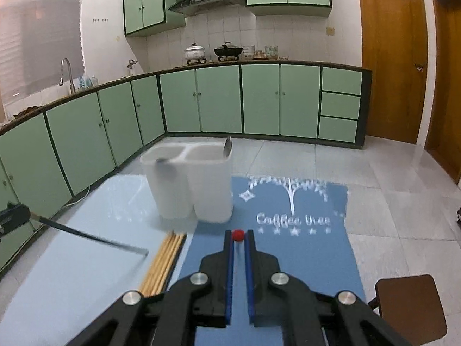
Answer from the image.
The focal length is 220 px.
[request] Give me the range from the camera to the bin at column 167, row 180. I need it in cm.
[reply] 33.8 cm.
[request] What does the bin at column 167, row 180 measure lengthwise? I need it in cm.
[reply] 13.9 cm.
